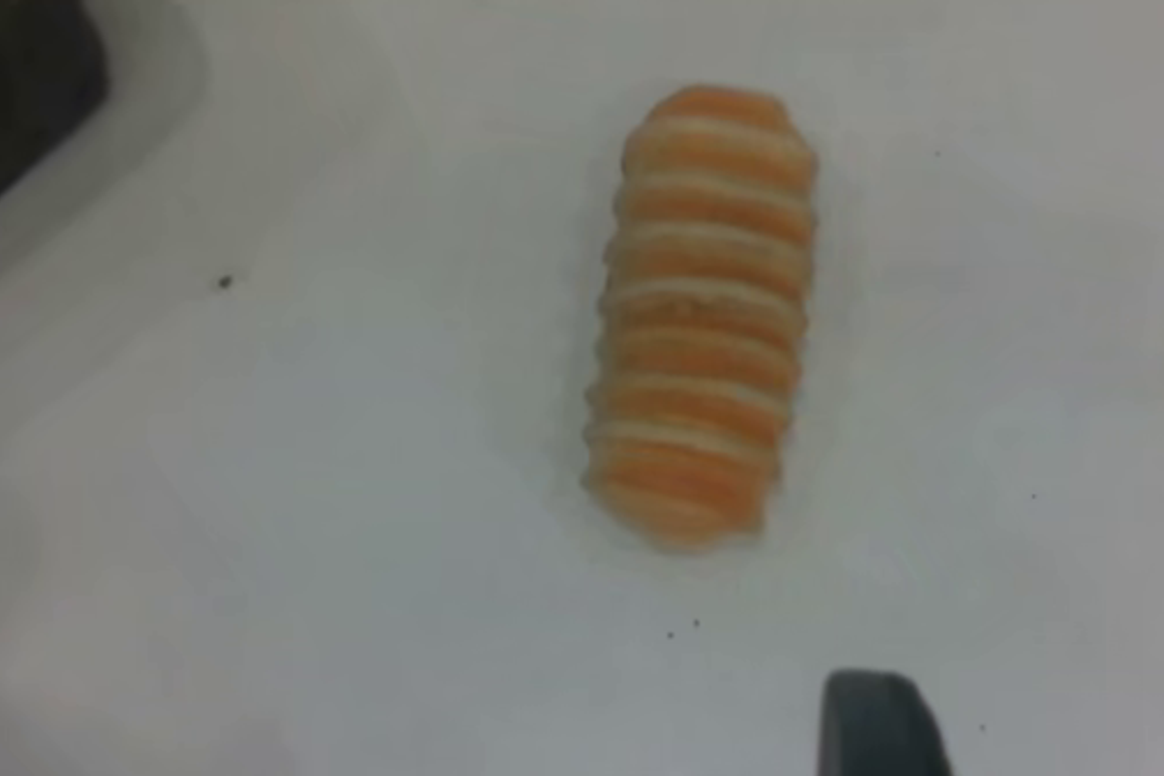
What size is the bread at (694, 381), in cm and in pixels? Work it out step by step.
Physical size ≈ 14.7 cm
Endpoints: (676, 543), (729, 89)
Size in pixels = √((729 − 676)² + (543 − 89)²) = 457 px
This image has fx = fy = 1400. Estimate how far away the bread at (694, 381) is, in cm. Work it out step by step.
Depth = focal length × physical size ÷ size in pixels = 1400 × 14.7 ÷ 457 = 45.0 cm
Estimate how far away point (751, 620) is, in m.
0.425
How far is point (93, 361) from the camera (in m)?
0.471
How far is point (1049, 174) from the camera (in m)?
0.465
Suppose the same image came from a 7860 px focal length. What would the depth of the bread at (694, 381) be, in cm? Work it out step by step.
Depth = focal length × physical size ÷ size in pixels = 7860 × 14.7 ÷ 457 = 252.8 cm
